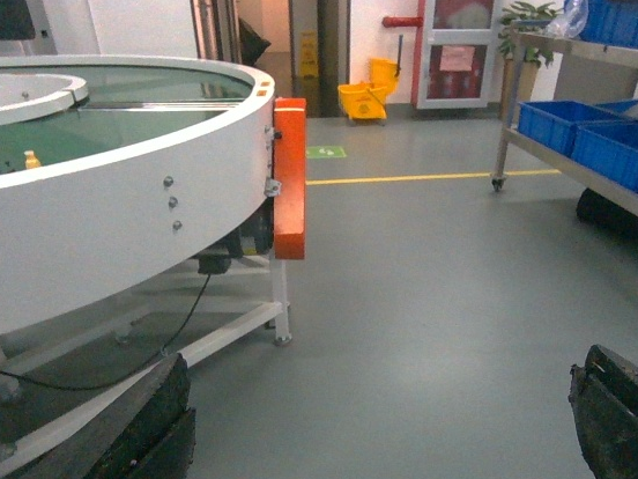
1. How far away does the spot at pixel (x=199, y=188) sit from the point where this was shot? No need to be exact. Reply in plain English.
Judging by eye, the spot at pixel (x=199, y=188) is 37 in from the camera.
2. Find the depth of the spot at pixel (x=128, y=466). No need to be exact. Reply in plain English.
The spot at pixel (x=128, y=466) appears at a camera distance of 3 in.
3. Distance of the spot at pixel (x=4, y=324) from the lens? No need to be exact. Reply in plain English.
Seen from the camera, the spot at pixel (x=4, y=324) lies at a depth of 29 in.
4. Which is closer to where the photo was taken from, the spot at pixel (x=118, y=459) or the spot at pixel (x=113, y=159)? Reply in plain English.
In the comparison between the spot at pixel (x=118, y=459) and the spot at pixel (x=113, y=159), the closer to the camera is the spot at pixel (x=118, y=459).
